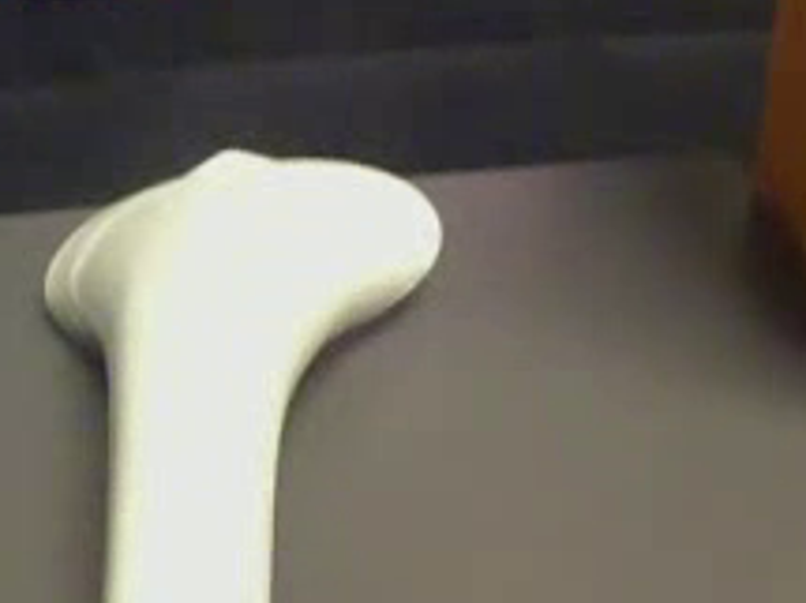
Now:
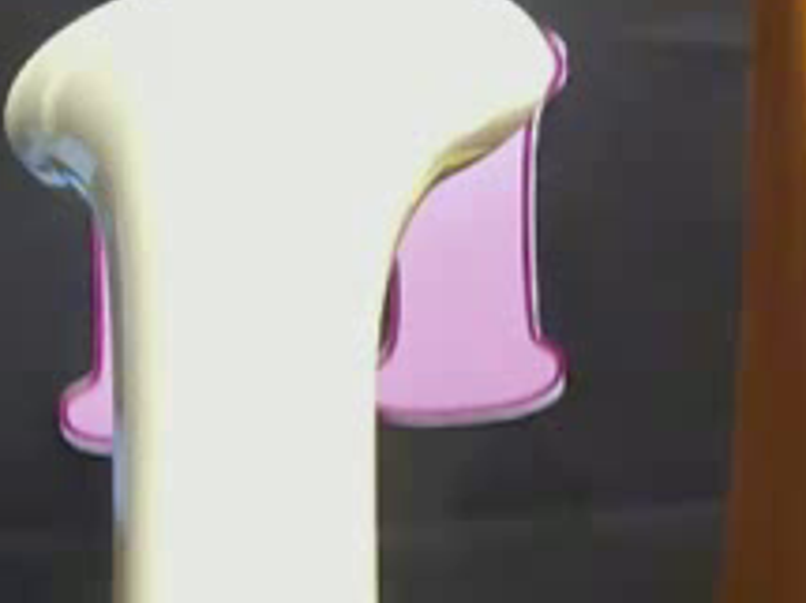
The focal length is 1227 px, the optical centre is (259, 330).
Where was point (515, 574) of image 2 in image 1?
[521, 101]
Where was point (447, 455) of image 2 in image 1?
out of view
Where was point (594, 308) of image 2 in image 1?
out of view
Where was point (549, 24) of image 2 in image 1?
out of view
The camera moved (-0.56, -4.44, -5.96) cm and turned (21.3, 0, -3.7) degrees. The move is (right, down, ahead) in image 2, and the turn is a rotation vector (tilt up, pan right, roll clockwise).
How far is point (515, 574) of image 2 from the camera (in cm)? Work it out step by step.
In image 1: (521, 101)
Lens distortion: too large to triangulate
Estimated depth ≈ 88.8 cm
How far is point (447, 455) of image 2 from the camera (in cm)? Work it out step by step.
In image 1: out of view, so can't triangulate
Estimated depth ≈ 86.2 cm
